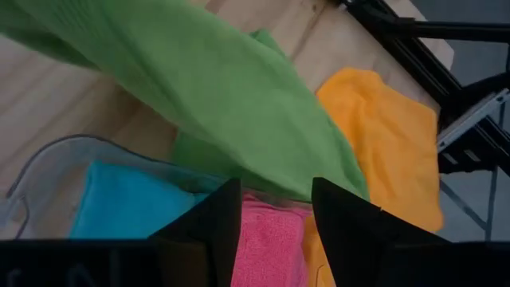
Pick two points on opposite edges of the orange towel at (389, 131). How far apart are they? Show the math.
Actual size ~ 30.9 cm
Edge pixels: (358, 70), (439, 228)
Apparent size = sqrt((439 - 358)**2 + (228 - 70)**2) = 178 px
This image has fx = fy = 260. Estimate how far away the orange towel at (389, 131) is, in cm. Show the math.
Distance from the camera = focal length * actual size / apparent size = 260 * 30.9 / 178 = 45.1 cm
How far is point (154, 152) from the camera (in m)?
0.281
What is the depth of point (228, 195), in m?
0.084
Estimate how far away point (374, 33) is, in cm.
49.1
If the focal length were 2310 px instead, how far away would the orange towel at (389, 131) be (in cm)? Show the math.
Distance from the camera = focal length * actual size / apparent size = 2310 * 30.9 / 178 = 401.0 cm
